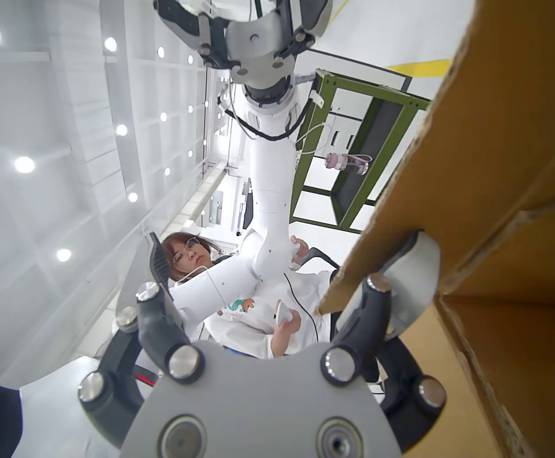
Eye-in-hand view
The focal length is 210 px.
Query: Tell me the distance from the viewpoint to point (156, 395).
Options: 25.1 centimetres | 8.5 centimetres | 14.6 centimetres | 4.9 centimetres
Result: 4.9 centimetres
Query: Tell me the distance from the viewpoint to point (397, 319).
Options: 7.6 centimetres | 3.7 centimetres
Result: 7.6 centimetres
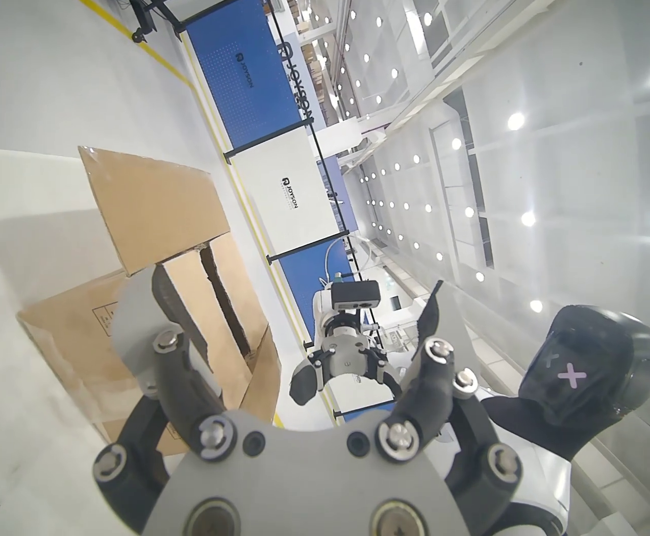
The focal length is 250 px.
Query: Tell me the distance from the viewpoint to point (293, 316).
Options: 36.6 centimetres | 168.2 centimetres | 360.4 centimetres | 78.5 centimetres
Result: 360.4 centimetres
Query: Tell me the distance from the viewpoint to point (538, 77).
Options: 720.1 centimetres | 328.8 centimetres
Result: 328.8 centimetres
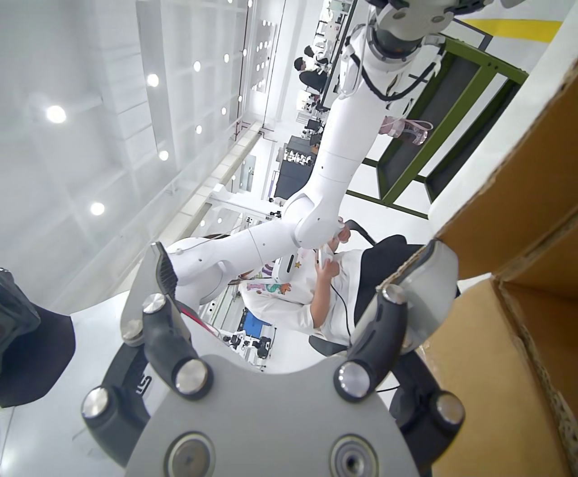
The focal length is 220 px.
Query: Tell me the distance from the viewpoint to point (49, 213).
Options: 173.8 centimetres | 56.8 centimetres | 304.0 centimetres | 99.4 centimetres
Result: 304.0 centimetres
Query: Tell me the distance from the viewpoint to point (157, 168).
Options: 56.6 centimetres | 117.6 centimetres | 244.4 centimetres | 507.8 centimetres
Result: 507.8 centimetres
